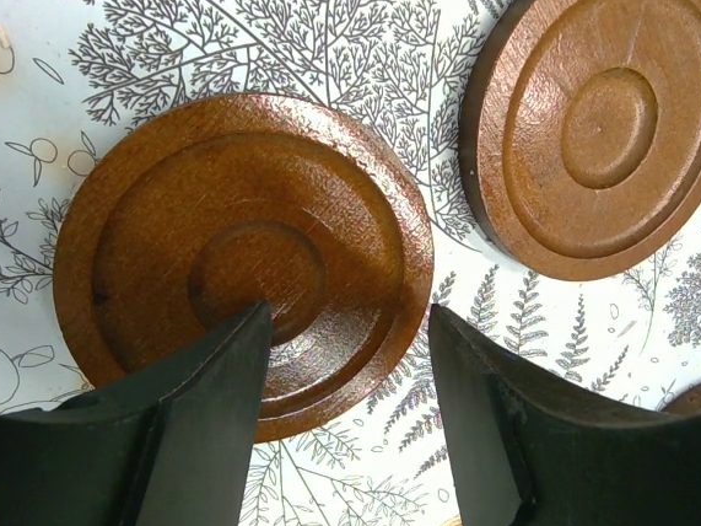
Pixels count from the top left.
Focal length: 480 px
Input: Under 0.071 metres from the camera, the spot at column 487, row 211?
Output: No
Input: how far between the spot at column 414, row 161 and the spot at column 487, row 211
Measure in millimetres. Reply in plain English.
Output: distance from the spot at column 414, row 161 to the spot at column 487, row 211 is roughly 29 millimetres
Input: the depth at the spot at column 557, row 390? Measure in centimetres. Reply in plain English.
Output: The range from the camera to the spot at column 557, row 390 is 8 centimetres.
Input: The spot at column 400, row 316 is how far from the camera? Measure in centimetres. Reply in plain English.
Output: Relative to the camera, the spot at column 400, row 316 sits at a depth of 15 centimetres.
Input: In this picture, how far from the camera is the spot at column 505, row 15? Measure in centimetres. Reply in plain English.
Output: The spot at column 505, row 15 sits 14 centimetres from the camera.
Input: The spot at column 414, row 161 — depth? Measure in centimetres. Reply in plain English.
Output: The distance from the camera to the spot at column 414, row 161 is 15 centimetres.
